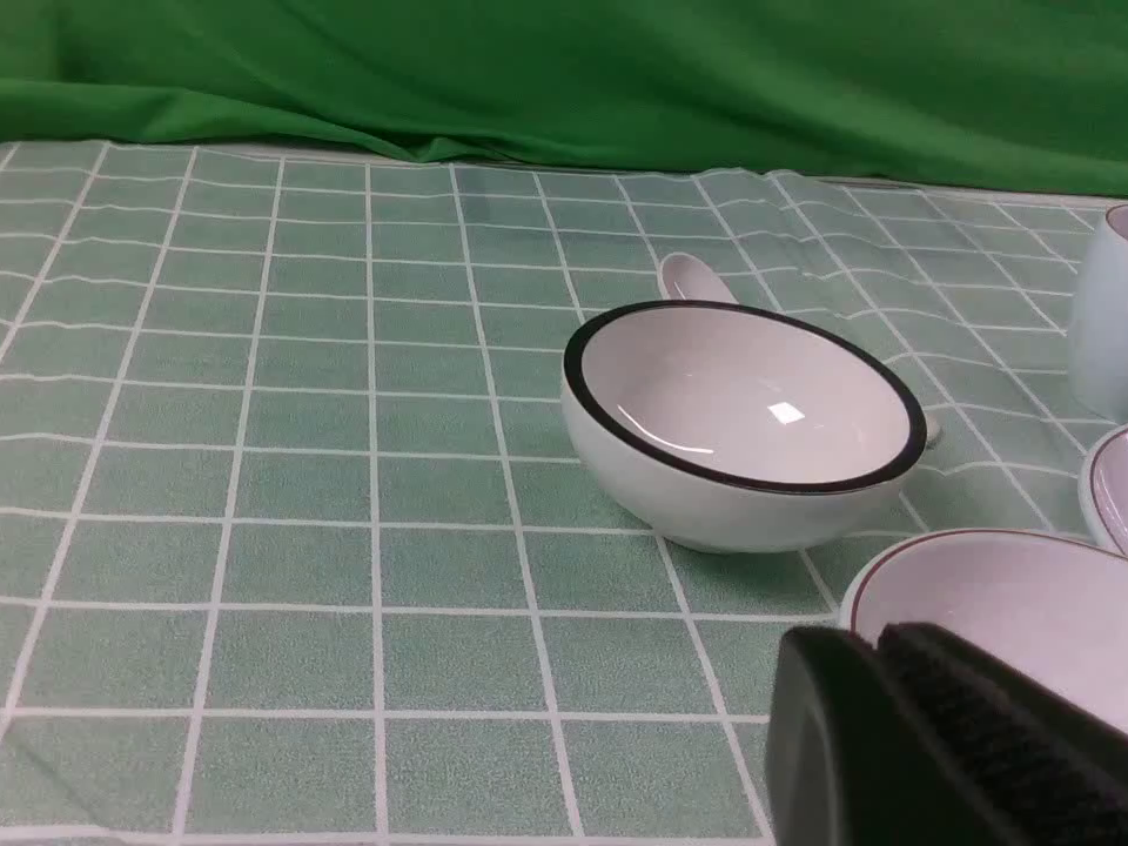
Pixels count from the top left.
Width-wise, the white bowl at column 747, row 430 comes in at 11 cm.
The white bowl at column 747, row 430 is at a depth of 37 cm.
